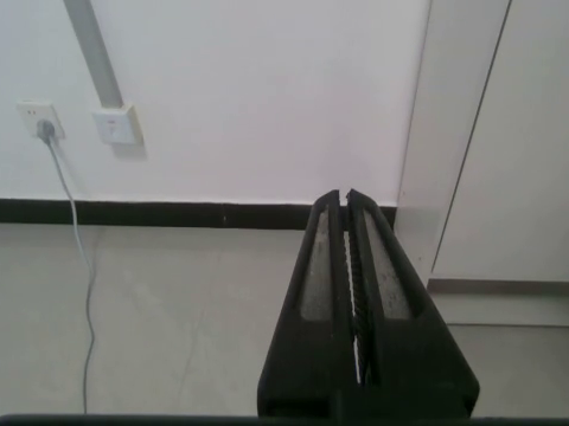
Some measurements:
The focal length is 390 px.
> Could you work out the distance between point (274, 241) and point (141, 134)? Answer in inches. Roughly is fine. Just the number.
13
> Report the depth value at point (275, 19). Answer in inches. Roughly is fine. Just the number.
24
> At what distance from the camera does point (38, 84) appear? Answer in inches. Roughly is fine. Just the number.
28
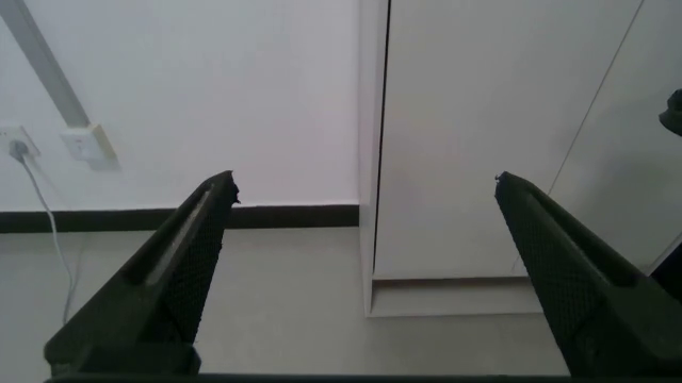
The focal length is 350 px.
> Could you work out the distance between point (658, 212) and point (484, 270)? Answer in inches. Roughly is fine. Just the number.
10
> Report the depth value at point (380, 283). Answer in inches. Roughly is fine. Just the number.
28
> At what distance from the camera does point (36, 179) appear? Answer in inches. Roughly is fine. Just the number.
29
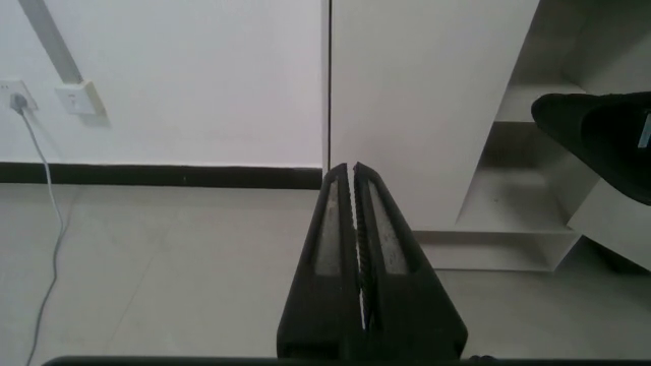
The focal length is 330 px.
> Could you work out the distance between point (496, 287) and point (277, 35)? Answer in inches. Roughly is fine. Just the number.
26
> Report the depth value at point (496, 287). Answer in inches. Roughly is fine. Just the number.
27
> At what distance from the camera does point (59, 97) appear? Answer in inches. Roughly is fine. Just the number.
28
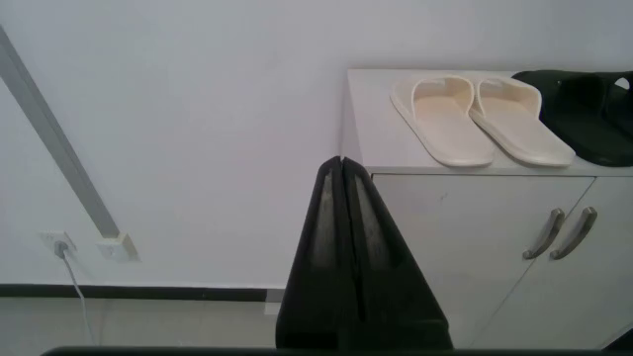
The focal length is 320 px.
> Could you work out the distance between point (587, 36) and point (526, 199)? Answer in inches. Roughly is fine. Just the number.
15
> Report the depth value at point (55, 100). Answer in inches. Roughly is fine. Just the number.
22
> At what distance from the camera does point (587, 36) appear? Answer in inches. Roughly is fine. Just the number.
20
